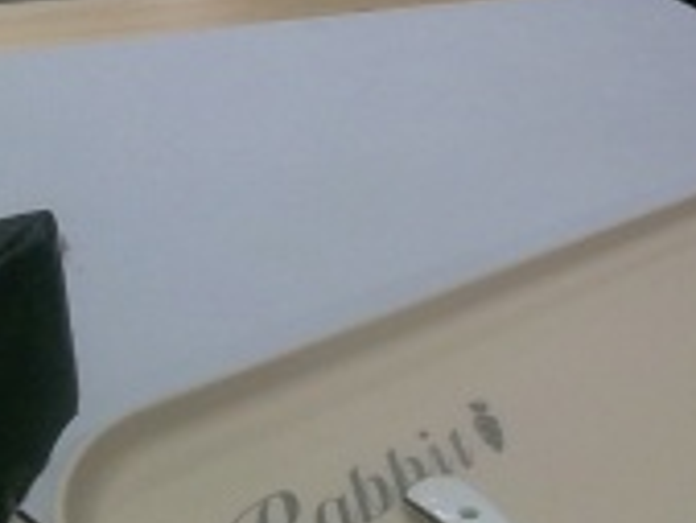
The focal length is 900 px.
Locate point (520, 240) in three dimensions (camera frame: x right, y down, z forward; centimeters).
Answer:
(7.1, -0.9, 36.3)

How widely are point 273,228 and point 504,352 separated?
0.325 ft

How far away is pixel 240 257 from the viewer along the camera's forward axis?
32.5cm

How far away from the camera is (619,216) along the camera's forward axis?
39.2cm

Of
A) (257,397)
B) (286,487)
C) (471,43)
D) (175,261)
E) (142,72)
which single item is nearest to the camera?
(286,487)

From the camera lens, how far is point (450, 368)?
0.960 ft

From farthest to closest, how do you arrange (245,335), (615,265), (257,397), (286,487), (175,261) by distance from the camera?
(615,265) → (175,261) → (245,335) → (257,397) → (286,487)

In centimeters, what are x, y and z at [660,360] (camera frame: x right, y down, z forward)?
(11.1, 3.5, 31.5)

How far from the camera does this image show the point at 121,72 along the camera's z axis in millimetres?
417

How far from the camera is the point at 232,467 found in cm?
24.9

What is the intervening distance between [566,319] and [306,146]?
139 mm

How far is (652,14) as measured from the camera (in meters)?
0.620

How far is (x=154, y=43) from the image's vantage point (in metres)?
0.446

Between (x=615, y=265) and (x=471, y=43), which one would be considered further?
(x=471, y=43)

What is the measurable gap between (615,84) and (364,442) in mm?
328

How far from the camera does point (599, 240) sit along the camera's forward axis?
1.162 ft

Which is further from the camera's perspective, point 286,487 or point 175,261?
point 175,261

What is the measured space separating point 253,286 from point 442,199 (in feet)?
0.337

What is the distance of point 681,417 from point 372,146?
0.591 ft

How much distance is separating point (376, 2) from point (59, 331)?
0.547m

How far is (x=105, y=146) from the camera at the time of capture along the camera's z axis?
0.365 meters

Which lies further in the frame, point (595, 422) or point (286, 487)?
point (595, 422)

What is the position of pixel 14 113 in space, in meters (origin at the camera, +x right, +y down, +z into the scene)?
(-0.137, -0.062, 0.374)
